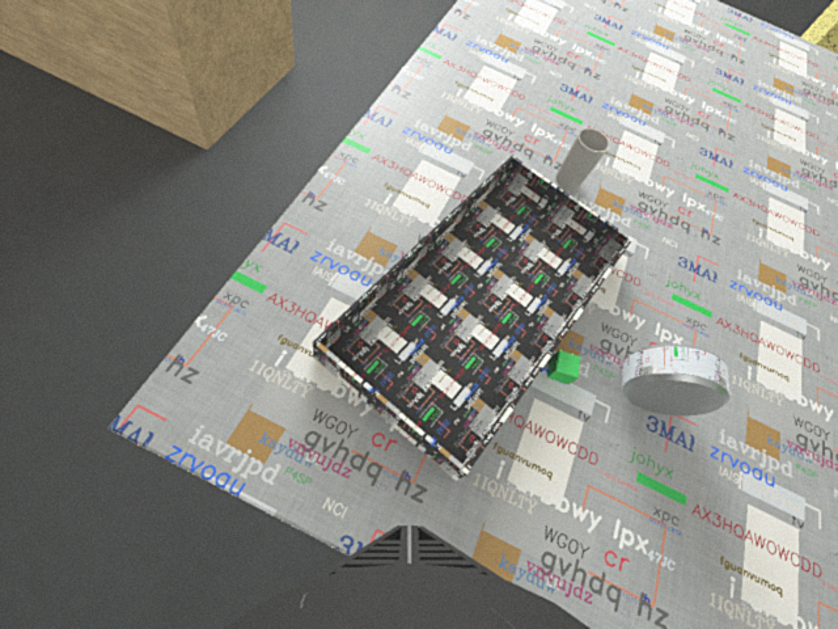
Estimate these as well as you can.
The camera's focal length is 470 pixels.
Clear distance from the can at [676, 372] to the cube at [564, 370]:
4.0 centimeters
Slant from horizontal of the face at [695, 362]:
11°
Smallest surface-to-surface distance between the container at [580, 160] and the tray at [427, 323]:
4.3 centimeters
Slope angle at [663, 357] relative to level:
45°
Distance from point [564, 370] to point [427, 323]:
13.7 centimeters
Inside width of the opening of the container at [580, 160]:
3.5 centimeters
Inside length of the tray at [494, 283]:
31.4 centimeters
